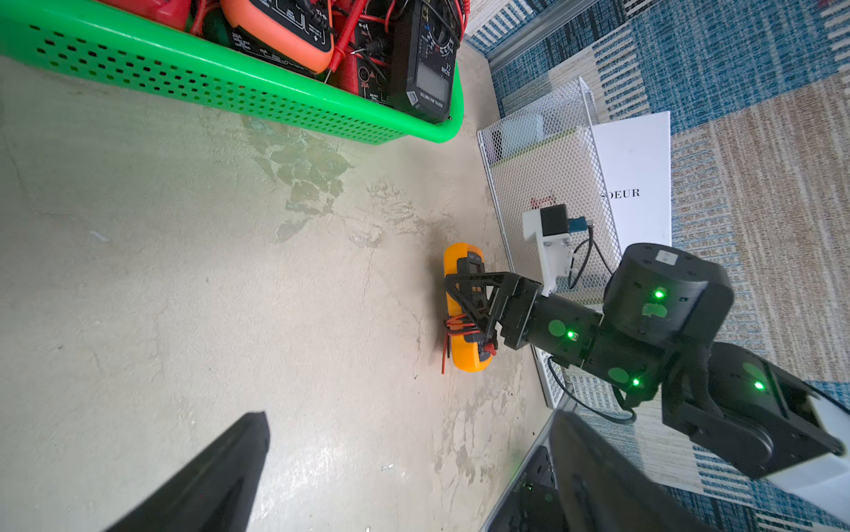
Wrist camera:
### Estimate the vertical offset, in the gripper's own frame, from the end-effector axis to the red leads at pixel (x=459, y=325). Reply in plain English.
You'd move 140 millimeters down.

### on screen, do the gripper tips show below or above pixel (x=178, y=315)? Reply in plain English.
In the 2D image, the gripper tips are below pixel (x=178, y=315).

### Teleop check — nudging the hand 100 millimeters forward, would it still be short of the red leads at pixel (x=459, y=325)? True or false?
True.

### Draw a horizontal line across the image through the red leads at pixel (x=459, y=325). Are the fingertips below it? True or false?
True.

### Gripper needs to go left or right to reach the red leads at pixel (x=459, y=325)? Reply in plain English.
For the red leads at pixel (x=459, y=325), it's right.

